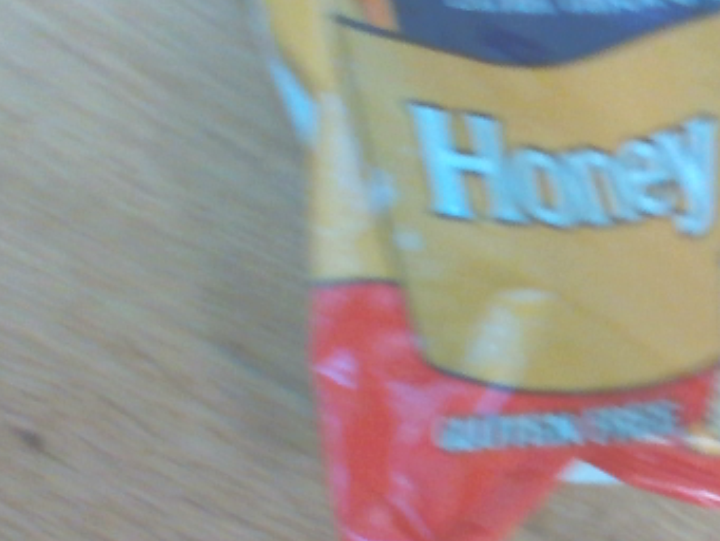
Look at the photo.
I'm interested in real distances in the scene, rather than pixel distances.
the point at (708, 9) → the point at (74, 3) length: 10 cm.
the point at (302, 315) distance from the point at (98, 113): 5 cm.
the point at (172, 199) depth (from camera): 20 cm.
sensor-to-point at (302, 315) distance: 21 cm.
